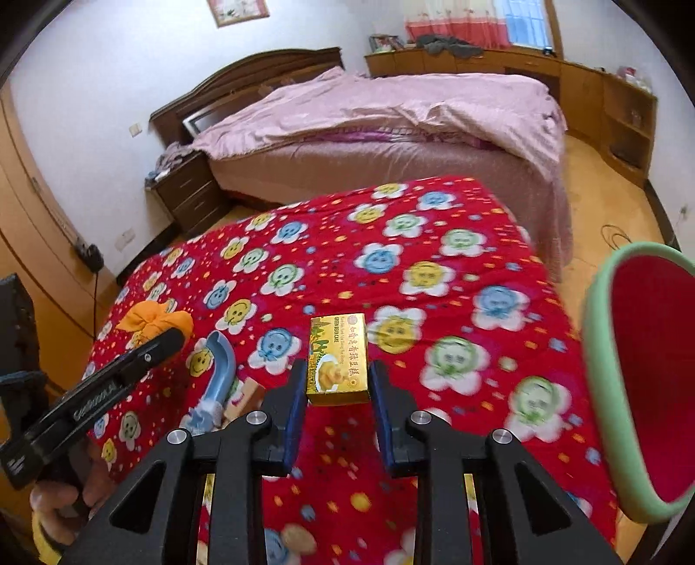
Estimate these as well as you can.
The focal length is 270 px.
Assess if the point at (x=336, y=208) is at a larger distance from the camera than the point at (x=133, y=430).

Yes

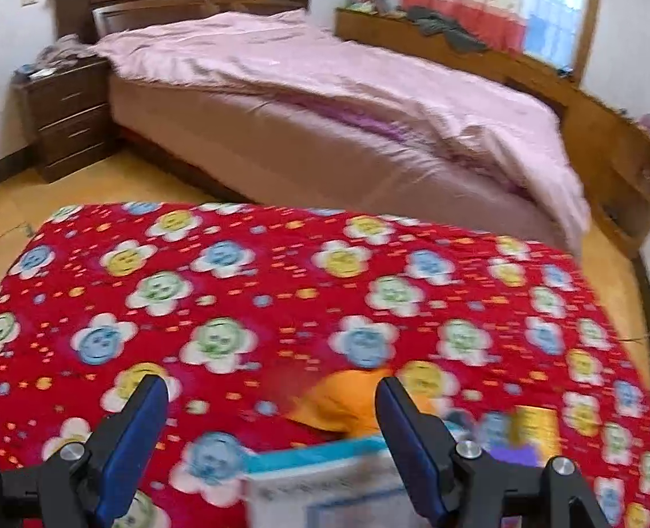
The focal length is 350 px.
Assess if the point at (x=91, y=383) is at a larger distance from the camera than the point at (x=173, y=211).

No

